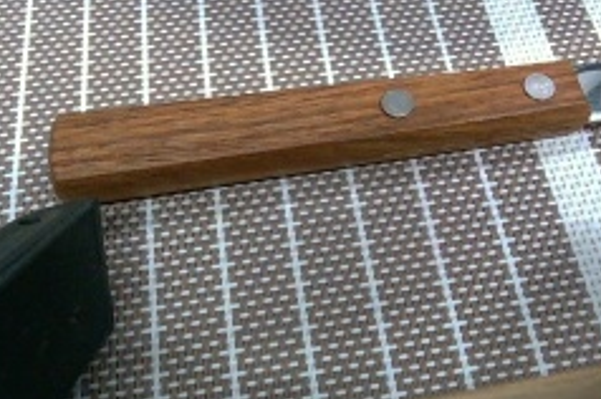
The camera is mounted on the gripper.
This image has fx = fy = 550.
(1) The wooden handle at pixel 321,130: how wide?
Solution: 1.5 cm
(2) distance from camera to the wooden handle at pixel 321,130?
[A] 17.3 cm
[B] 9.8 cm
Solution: B
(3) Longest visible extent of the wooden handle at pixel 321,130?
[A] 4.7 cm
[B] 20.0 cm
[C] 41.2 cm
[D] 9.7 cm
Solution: D
